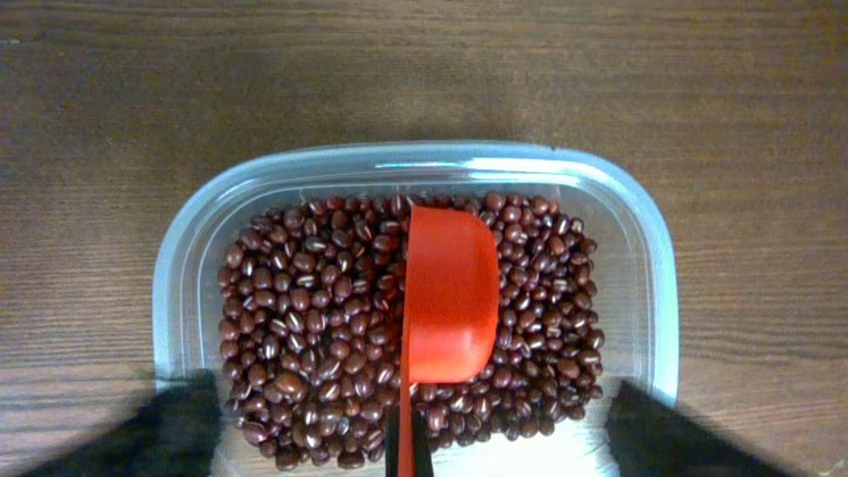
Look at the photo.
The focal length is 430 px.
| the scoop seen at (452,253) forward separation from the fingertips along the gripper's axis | 5.4 cm |
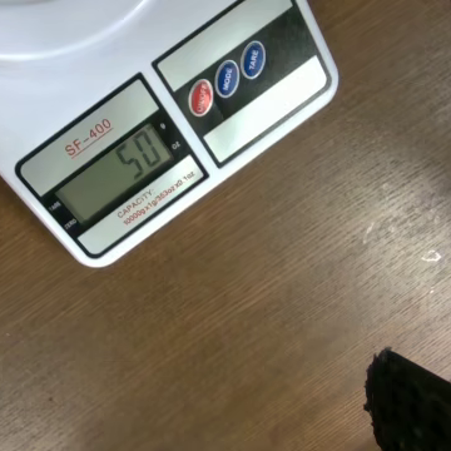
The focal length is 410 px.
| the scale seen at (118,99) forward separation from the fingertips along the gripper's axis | 10.9 cm |
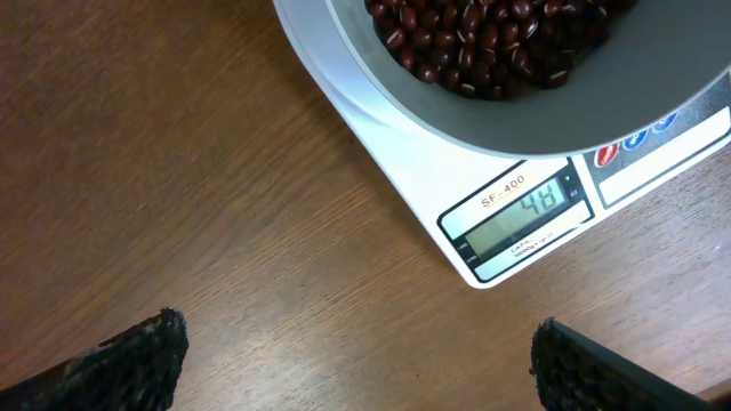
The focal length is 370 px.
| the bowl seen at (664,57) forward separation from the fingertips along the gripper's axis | 4.4 cm |
